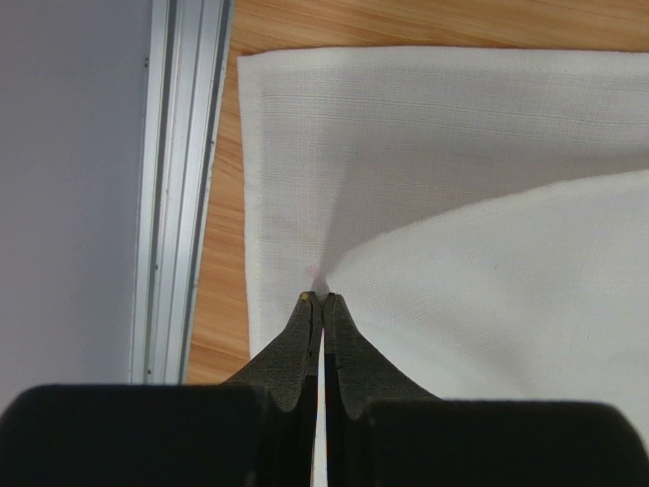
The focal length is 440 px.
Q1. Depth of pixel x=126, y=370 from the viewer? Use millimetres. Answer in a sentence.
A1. The range from the camera to pixel x=126, y=370 is 296 mm.

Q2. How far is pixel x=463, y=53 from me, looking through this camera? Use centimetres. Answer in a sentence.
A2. From the viewpoint of this photo, pixel x=463, y=53 is 18.5 cm away.

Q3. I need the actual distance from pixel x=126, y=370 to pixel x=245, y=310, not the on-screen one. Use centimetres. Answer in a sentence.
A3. Measured point to point, pixel x=126, y=370 and pixel x=245, y=310 are 10.6 cm apart.

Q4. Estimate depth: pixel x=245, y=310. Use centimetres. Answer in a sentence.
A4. The range from the camera to pixel x=245, y=310 is 25.9 cm.

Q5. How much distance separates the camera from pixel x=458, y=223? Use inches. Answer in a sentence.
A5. Along the camera's viewing axis, pixel x=458, y=223 is 8.8 in out.

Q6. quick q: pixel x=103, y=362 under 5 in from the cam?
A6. no

